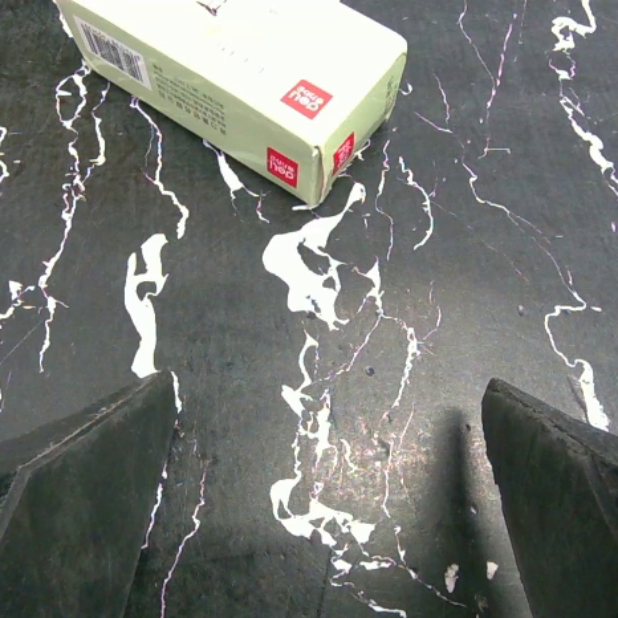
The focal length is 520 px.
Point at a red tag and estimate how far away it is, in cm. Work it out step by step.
Location: (304, 98)
Edges: (292, 89), (323, 108)
Span in pixels = √((323 − 292)² + (108 − 89)²) = 36 px
Actual span ≈ 1.2 cm
Distance = focal length × actual span ÷ span in pixels = 520 × 1.2 ÷ 36 = 17.3 cm
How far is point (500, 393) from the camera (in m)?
0.132
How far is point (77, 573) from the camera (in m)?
0.095
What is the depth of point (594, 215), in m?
0.195
